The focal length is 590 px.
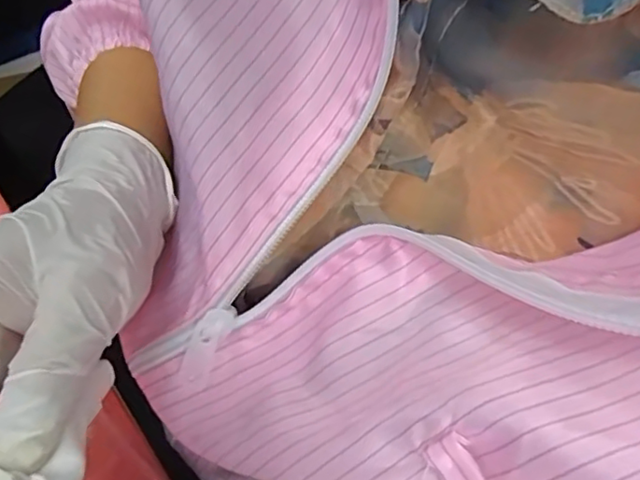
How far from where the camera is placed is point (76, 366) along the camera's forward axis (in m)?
0.156

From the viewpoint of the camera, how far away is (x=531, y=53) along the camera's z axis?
0.506 feet

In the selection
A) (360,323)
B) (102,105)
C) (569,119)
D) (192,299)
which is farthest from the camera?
(102,105)

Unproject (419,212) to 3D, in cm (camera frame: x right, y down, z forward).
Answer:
(2.9, -0.8, 19.0)

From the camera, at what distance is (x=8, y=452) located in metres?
0.147

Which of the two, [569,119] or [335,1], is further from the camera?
[335,1]

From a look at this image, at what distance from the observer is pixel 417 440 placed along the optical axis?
0.154 metres

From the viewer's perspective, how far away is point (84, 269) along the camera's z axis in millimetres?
169

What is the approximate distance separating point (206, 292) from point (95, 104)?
13.4 cm

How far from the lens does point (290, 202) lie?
0.629ft

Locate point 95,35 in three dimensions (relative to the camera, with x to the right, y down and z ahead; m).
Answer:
(-0.114, -0.104, 0.290)

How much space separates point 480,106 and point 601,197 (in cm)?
3.8

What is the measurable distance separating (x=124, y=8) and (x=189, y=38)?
119mm

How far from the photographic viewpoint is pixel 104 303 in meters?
0.169

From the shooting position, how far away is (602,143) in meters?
0.149

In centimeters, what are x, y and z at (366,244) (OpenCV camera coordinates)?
(1.3, 0.2, 18.4)

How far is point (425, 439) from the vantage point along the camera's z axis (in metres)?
0.152

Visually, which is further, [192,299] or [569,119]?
[192,299]

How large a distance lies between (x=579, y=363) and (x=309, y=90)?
11.1cm

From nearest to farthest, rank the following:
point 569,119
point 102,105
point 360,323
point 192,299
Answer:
point 569,119, point 360,323, point 192,299, point 102,105

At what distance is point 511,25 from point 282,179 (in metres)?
0.077

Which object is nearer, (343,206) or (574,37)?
(574,37)
